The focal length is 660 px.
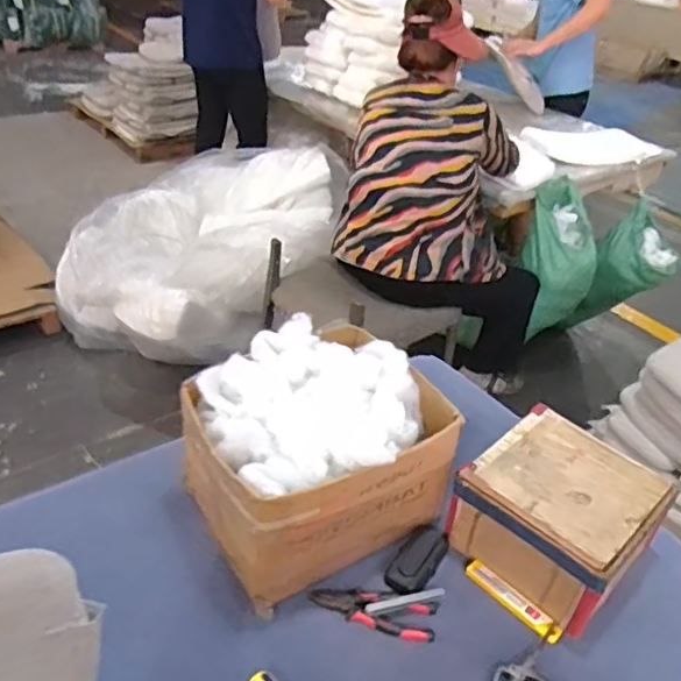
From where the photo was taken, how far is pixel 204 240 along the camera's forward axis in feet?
6.746

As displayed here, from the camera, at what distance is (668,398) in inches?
65.44

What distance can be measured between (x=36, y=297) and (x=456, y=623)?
2328 mm

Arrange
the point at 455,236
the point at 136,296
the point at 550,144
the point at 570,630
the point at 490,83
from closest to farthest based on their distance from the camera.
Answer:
the point at 570,630 < the point at 455,236 < the point at 136,296 < the point at 550,144 < the point at 490,83

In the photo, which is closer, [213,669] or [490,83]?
[213,669]

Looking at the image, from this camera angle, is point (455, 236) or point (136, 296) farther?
point (136, 296)

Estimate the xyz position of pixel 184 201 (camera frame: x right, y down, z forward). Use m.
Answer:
(-0.602, -0.535, 2.543)

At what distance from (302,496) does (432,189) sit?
1290 millimetres

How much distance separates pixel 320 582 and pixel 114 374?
6.055 ft

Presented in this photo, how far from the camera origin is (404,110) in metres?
1.862

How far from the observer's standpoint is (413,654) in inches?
30.74

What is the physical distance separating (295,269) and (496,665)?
1511mm

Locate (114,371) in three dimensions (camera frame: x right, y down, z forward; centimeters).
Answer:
(-85.3, 11.9, 248.9)

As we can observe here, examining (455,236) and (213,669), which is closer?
(213,669)

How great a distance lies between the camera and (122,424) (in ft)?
7.338

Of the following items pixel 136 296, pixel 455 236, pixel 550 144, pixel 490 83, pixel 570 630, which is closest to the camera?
pixel 570 630

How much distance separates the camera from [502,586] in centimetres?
86.5

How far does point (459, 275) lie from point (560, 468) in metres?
1.156

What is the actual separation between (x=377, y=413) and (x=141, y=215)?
1.952 meters

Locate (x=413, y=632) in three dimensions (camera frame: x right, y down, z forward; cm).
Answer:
(8.9, 35.5, 80.1)

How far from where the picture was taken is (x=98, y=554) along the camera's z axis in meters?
0.828

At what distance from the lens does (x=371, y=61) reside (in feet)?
8.347

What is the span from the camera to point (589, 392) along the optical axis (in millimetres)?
2584
